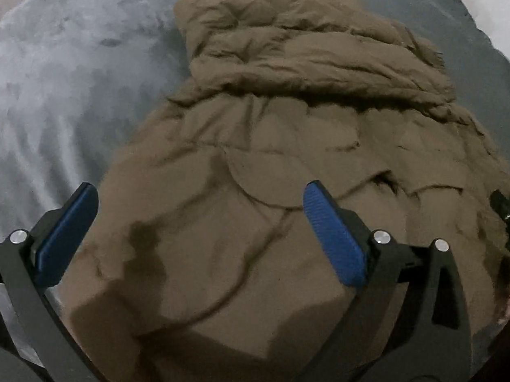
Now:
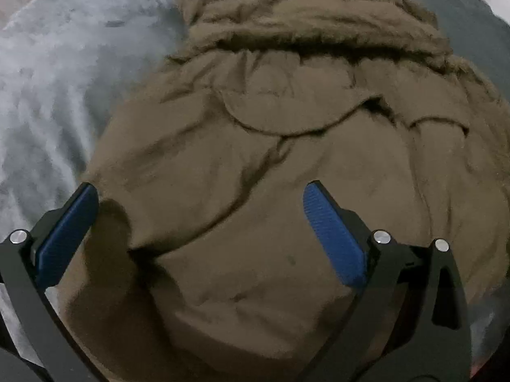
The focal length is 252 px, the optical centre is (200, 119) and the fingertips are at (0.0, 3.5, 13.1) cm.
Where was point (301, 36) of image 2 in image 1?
[311, 84]
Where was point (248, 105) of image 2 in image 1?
[252, 168]
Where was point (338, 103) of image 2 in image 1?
[346, 173]
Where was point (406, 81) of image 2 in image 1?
[411, 140]
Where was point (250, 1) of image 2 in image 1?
[260, 37]
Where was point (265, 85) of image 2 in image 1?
[271, 141]
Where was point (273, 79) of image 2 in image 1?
[279, 134]
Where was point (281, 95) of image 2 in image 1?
[286, 155]
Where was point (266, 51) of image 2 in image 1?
[273, 97]
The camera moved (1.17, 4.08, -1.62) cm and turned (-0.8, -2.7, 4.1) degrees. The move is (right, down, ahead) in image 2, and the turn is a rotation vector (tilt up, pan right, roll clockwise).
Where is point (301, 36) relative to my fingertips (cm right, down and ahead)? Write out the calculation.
In image 1: (311, 84)
Lens distortion: too large to triangulate
Depth ~ 23.1 cm
Right of the camera ~ 10.2 cm
Down from the camera ~ -8.4 cm
From the fingertips = (right, down, depth) - fingertips = (10.2, -8.4, 23.1) - (0.0, 3.5, 13.1) = (10.2, -11.9, 10.0) cm
Between the fingers? no
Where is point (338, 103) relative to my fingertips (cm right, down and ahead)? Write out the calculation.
In image 1: (346, 173)
Lens distortion: too large to triangulate
Depth ~ 16.8 cm
Right of the camera ~ 10.4 cm
Down from the camera ~ -1.2 cm
From the fingertips = (right, down, depth) - fingertips = (10.4, -1.2, 16.8) - (0.0, 3.5, 13.1) = (10.4, -4.7, 3.7) cm
Between the fingers? no
